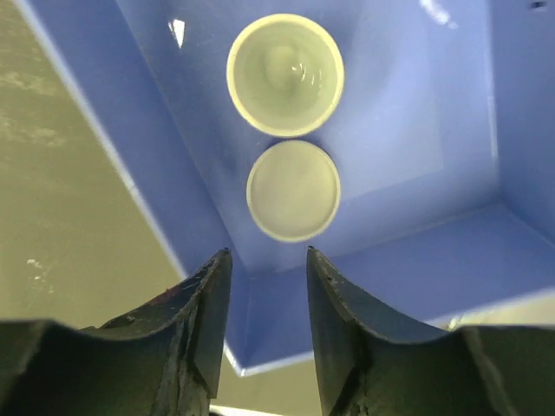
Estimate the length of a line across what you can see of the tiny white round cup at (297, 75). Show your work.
True size: about 4.6 cm
Edge pixels: (226, 75), (343, 75)
Size in the image = 343 - 226 = 117 px
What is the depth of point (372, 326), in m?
0.071
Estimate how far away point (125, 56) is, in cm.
14.0
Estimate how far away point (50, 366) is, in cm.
3.2
